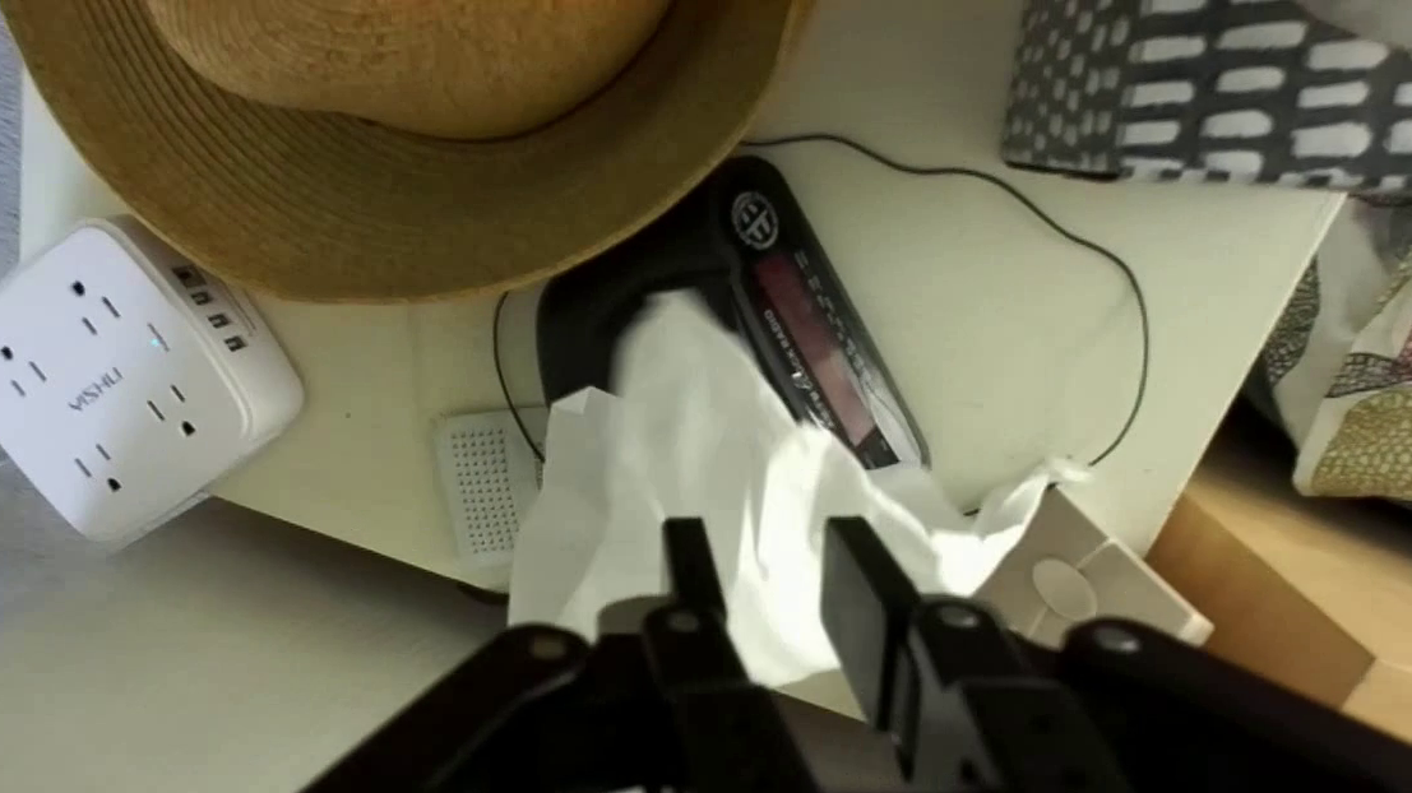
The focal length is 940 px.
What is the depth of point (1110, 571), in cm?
29.6
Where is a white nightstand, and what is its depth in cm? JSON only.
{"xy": [991, 293], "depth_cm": 31.7}
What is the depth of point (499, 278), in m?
0.286
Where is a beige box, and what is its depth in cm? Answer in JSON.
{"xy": [1095, 575], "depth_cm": 29.8}
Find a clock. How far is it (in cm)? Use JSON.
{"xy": [658, 279], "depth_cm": 29.1}
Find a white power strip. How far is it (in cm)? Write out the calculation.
Position in the image: (117, 371)
Opposite edges: (21, 265), (202, 496)
Size in pixels = sqrt((202 - 21)**2 + (496 - 265)**2) = 293 px
Actual size ~ 10.4 cm
Distance from the camera = focal length * actual size / size in pixels = 940 * 10.4 / 293 = 33.4 cm
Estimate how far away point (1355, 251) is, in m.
0.376
